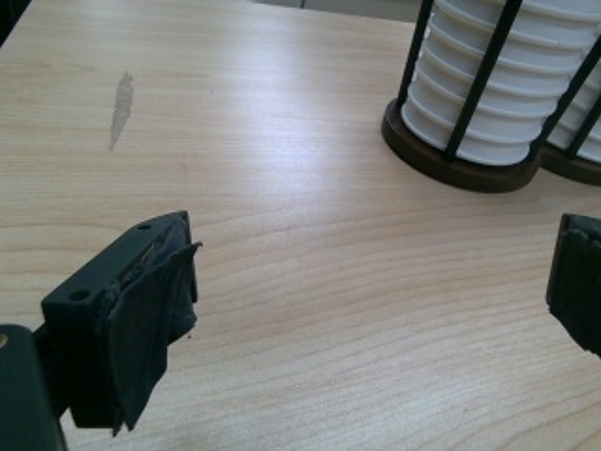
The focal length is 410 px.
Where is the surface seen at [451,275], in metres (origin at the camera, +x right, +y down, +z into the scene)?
(0.070, 0.023, 0.183)

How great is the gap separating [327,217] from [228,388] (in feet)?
0.315

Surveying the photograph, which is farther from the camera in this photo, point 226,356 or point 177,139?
point 177,139

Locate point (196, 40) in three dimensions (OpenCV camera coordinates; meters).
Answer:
(-0.086, -0.154, 0.345)

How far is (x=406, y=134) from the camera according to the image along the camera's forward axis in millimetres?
250

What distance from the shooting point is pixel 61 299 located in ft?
0.206

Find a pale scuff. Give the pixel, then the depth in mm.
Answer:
(124,108), 248 mm

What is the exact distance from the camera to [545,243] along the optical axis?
211mm

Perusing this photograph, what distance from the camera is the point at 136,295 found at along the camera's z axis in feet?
0.232

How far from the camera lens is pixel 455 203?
226 mm

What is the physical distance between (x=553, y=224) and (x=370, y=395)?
162 millimetres

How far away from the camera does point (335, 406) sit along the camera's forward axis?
0.431ft

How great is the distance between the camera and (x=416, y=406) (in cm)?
13.5

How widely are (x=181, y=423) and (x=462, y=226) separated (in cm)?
16.1

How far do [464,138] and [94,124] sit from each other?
8.11 inches

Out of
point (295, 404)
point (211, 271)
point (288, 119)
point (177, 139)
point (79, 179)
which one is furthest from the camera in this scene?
point (288, 119)

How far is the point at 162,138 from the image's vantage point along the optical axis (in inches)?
9.08

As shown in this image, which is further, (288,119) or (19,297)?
(288,119)
